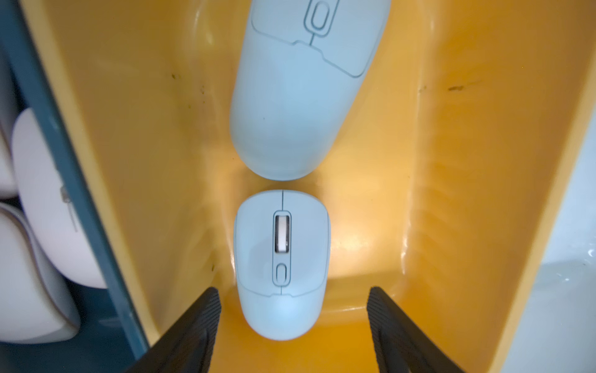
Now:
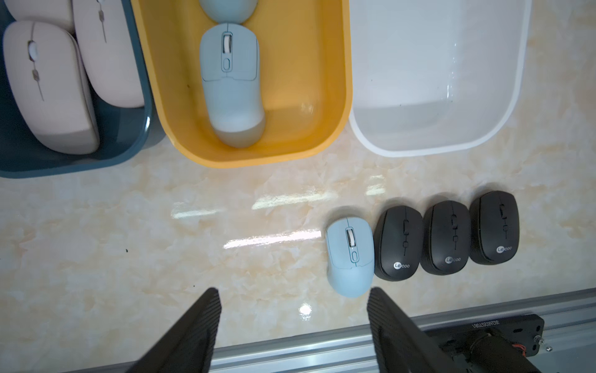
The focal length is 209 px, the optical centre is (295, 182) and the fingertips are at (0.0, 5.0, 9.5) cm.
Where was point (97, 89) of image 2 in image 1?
[61, 269]
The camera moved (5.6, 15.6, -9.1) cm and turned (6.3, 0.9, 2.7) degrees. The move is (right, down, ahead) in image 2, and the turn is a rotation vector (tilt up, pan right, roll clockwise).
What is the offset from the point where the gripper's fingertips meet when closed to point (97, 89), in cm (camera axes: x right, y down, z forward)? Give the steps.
Same point in image 1: (61, 269)
Lens distortion: small
Without the rotation = (61, 269) rotated by (-6.3, -0.9, -2.7) degrees = (45, 312)
Parallax in y = 312 − 89 = 223 px
Pixels from centre = 312 − 182 = 130 px
Depth = (focal length × move down − pixels from centre × move ahead) ÷ parallax = (209 × 15.6 − 130 × (-9.1)) ÷ 223 = (3260.4 − (-1183)) ÷ 223 = 4443.4 ÷ 223 = 19.9 cm
Right of the camera ≈ -19.0 cm
Down from the camera ≈ -8.3 cm
From the fingertips = (right, down, depth) − fingertips = (-19.0, -8.3, 19.9) − (0.0, 5.0, 9.5) = (-19.0, -13.3, 10.4) cm
Between the fingers? no
